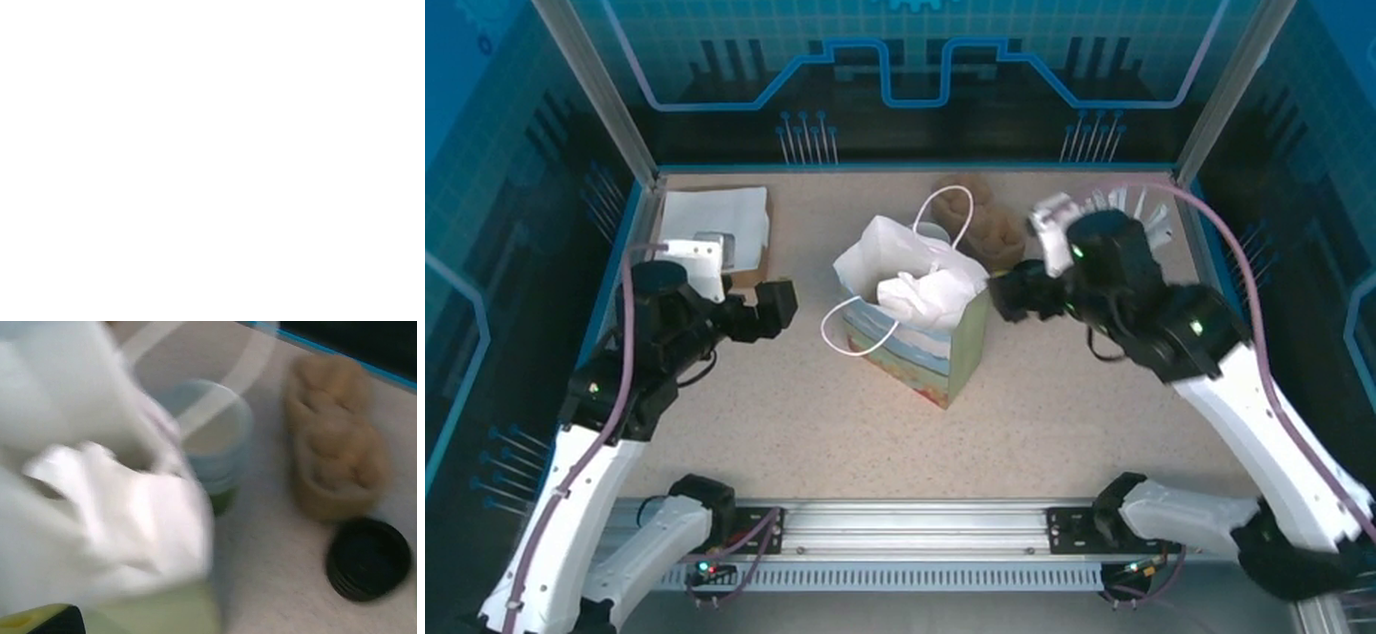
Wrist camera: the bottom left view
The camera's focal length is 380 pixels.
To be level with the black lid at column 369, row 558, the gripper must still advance 27.4 centimetres.
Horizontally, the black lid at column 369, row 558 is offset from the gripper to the right.
